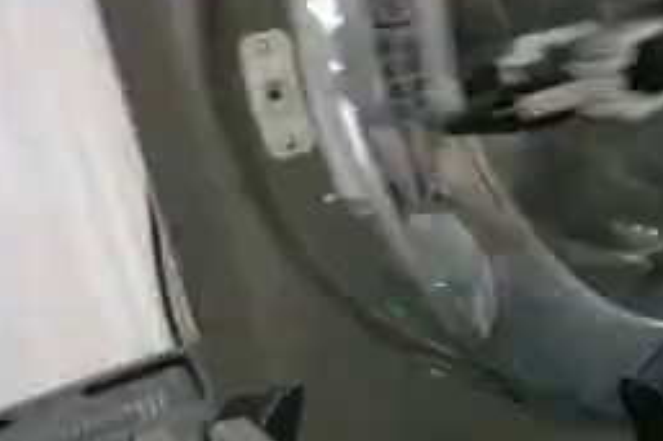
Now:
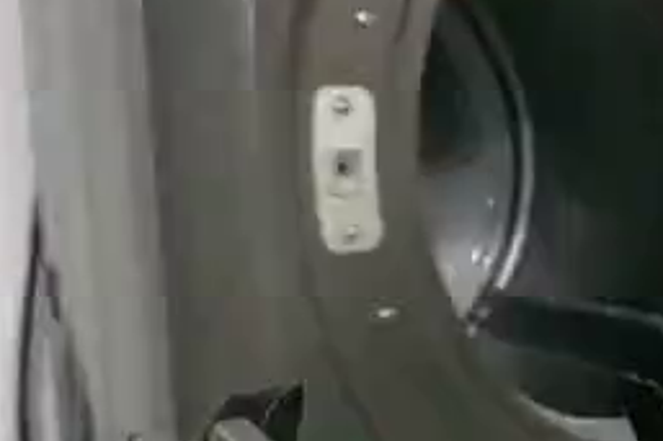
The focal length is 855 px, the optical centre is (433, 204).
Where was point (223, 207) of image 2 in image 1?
[184, 140]
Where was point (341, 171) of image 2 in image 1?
[274, 96]
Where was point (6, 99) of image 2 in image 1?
[103, 53]
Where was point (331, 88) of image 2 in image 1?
[251, 37]
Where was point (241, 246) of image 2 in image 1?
[204, 166]
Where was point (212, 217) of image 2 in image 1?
[179, 149]
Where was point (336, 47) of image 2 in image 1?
[247, 3]
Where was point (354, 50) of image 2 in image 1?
[262, 1]
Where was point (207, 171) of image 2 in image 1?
[168, 116]
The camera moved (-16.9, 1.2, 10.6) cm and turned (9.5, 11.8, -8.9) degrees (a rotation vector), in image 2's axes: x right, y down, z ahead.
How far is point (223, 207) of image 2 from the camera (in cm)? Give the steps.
Same point in image 1: (184, 140)
Lens distortion: small
Corrected for the turn = (184, 140) rotated by (-9.5, -11.8, 8.9) degrees = (-18, 227)
Parallax in x = -18 - 223 = -241 px
Pixels from centre = -18 - 433 = -451 px
Depth = (focal length · move right - pixels from centre · move ahead) / parallax = (855 · (-16.9) - (-451) · 10.6) / (-241) = (-14449.5 - (-4780.6)) / (-241) = -9668.9 / (-241) = 40.1 cm
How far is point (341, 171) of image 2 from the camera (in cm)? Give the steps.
Same point in image 1: (274, 96)
Lens distortion: small
Corrected for the turn = (274, 96) rotated by (-9.5, -11.8, 8.9) degrees = (94, 197)
Parallax in x = 94 - 341 = -247 px
Pixels from centre = 94 - 433 = -339 px
Depth = (focal length · move right - pixels from centre · move ahead) / parallax = (855 · (-16.9) - (-339) · 10.6) / (-247) = (-14449.5 - (-3593.4)) / (-247) = -10856.1 / (-247) = 44.0 cm
